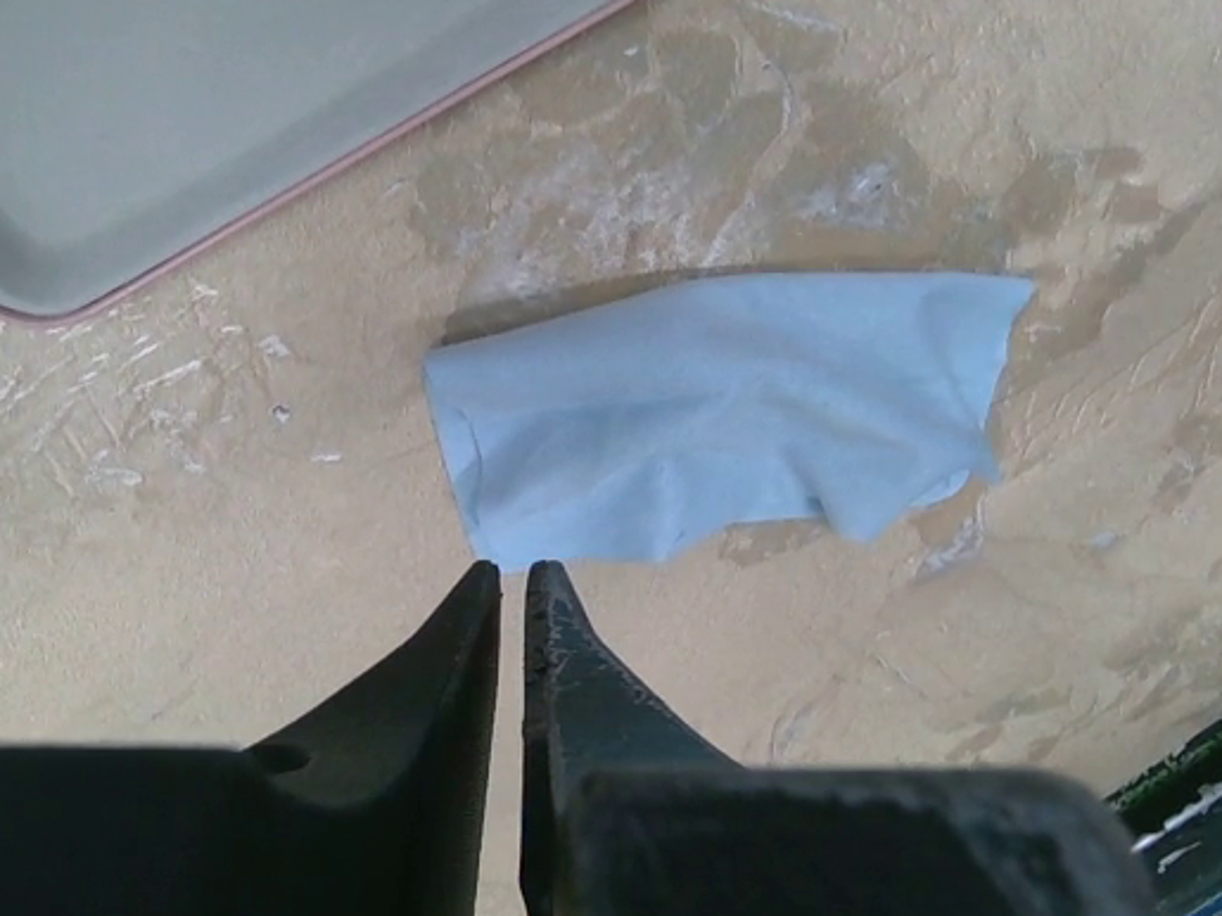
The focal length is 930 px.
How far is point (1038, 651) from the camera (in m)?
0.266
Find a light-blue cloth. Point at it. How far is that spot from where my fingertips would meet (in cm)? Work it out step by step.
Where the fingertips would meet: pixel (516, 583), depth ≈ 14.8 cm
Light-blue cloth: pixel (637, 425), depth ≈ 19.1 cm
Forward = object depth − fingertip depth = 19.1 − 14.8 = 4.3 cm
Right of the fingertips ≈ 2.3 cm
Down from the fingertips ≈ -2.5 cm
Straight-line distance = √(forward² + right² + down²) = √(4.3² + 2.3² + (-2.5)²) = 5.5 cm
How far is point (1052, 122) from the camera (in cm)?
19.1
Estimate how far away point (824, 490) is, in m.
0.214
